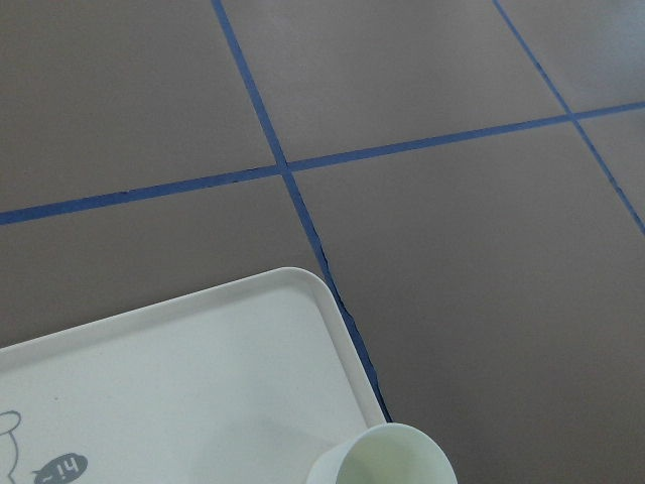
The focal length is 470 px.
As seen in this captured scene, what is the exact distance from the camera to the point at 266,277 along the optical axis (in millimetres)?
362

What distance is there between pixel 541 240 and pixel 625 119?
0.929 ft

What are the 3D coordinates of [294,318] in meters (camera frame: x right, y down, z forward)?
(-0.022, 0.057, 0.362)

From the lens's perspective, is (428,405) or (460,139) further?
(460,139)

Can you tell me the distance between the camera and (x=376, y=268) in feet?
1.33

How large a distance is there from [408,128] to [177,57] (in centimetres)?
23.5

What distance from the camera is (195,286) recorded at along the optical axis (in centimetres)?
34.9

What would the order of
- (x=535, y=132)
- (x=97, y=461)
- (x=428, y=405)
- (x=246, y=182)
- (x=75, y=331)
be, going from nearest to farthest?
1. (x=97, y=461)
2. (x=75, y=331)
3. (x=428, y=405)
4. (x=246, y=182)
5. (x=535, y=132)

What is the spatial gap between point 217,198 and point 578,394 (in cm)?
36.2

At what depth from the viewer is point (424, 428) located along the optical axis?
1.185 ft

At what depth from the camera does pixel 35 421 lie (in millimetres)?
282

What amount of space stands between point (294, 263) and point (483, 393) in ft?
0.62

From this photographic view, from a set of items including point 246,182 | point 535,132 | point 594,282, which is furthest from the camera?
point 535,132

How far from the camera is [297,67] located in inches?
18.64

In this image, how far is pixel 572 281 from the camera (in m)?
0.47

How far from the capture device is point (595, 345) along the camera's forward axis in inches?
17.69

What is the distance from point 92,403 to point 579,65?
70.4 centimetres

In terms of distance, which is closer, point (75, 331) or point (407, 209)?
point (75, 331)

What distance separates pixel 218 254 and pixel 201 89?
0.16 metres

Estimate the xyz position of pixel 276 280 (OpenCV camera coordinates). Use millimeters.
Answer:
(-36, 28, 367)

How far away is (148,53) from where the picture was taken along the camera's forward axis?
0.42 metres

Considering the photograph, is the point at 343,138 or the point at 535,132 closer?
the point at 343,138

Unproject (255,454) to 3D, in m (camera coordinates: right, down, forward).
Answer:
(-0.045, 0.140, 0.314)
